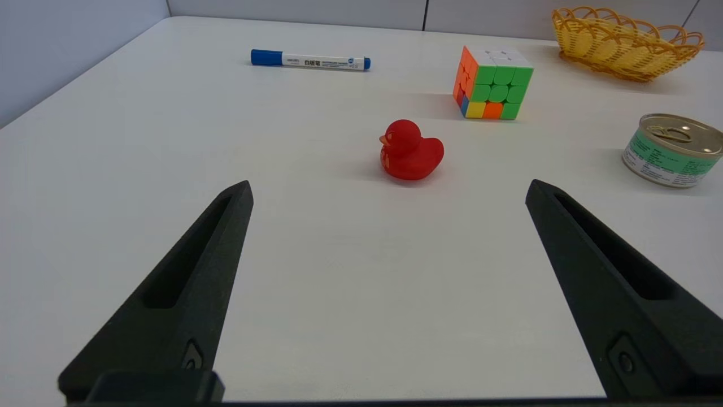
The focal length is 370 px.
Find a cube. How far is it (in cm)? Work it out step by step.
Pixel: (495, 71)
Edge pixels: (454, 81), (528, 84)
Span in the image = √((528 − 454)² + (84 − 81)²) = 74 px
True span ≈ 7.4 cm
Depth = focal length × true span / span in the image = 370 × 7.4 / 74 = 37.0 cm
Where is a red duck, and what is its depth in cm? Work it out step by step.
Pixel: (413, 153)
Edge pixels: (383, 135), (433, 169)
Span in the image = √((433 − 383)² + (169 − 135)²) = 60 px
True span ≈ 4.7 cm
Depth = focal length × true span / span in the image = 370 × 4.7 / 60 = 29.0 cm
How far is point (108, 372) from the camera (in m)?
0.06
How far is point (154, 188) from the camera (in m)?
0.27
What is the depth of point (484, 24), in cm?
57.5
